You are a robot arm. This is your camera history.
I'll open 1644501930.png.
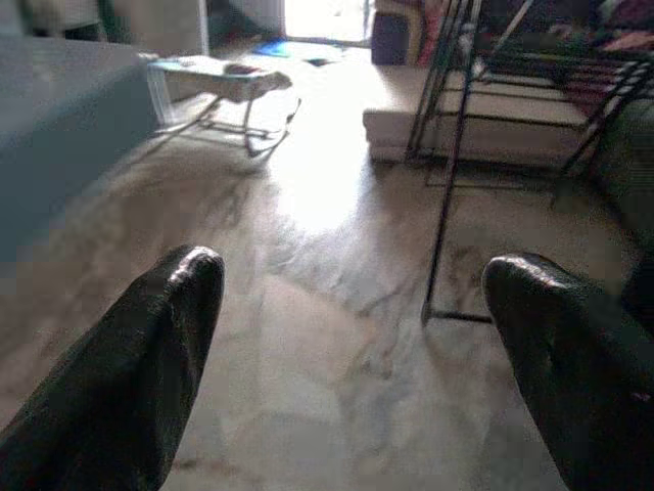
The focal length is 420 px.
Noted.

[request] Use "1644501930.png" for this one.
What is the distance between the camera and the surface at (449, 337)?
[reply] around 96.8 cm
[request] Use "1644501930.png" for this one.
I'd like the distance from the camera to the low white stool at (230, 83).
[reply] around 135.6 cm
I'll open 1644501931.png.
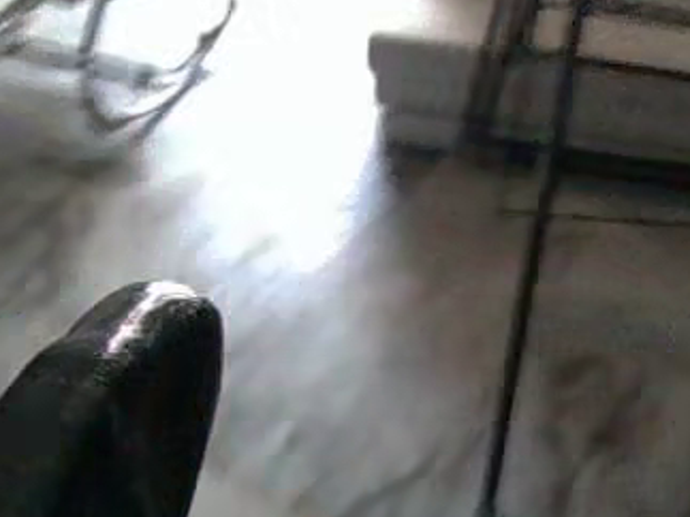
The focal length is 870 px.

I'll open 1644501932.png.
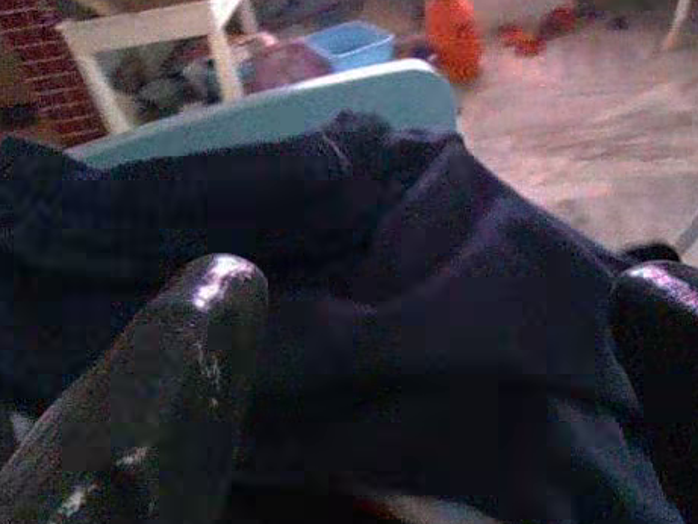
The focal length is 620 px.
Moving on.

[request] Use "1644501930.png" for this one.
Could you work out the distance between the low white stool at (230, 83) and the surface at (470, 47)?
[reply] around 83.2 cm
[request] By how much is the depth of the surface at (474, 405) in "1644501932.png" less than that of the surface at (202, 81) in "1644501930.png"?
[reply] 116.2 cm
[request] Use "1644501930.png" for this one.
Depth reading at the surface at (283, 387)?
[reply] around 85.1 cm
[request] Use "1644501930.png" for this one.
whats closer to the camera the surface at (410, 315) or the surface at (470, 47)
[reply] the surface at (470, 47)
